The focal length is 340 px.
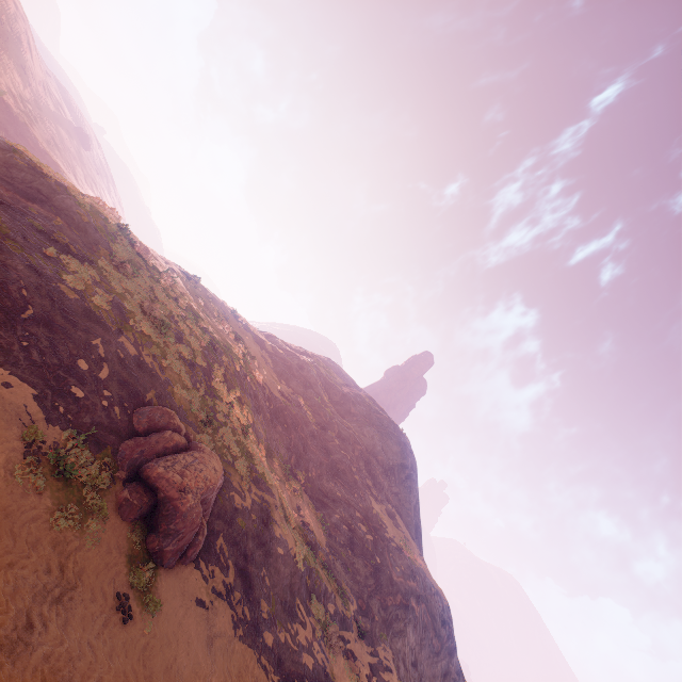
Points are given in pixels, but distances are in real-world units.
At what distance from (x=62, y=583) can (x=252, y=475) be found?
36.5ft

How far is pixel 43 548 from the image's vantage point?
8172mm

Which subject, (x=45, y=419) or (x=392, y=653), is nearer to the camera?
(x=45, y=419)

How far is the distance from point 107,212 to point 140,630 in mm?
21763

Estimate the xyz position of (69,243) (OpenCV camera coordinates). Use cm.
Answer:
(-1269, -456, 1595)

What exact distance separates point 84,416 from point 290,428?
2071cm

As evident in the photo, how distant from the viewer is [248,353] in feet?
107

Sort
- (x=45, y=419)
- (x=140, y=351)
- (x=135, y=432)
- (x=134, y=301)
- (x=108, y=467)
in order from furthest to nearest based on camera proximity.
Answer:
(x=134, y=301)
(x=140, y=351)
(x=135, y=432)
(x=108, y=467)
(x=45, y=419)

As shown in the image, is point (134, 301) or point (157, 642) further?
point (134, 301)

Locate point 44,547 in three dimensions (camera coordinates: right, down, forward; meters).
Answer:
(-7.15, 4.97, 8.21)

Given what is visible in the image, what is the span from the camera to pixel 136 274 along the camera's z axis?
19.5 m

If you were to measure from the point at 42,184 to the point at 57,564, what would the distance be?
1733 cm

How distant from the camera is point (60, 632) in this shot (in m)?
7.25

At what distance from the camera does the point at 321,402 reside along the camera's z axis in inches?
1629

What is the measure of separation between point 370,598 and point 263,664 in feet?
42.8

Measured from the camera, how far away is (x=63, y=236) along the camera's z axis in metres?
15.9

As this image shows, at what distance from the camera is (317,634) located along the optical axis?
17.0m

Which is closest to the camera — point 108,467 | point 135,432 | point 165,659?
point 165,659

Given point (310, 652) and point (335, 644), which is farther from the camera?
point (335, 644)

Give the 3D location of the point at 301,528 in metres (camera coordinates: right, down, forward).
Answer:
(-2.61, 12.22, 22.28)

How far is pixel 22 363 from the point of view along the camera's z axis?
35.2ft

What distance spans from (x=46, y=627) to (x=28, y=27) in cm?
11013

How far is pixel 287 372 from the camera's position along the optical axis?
130 ft
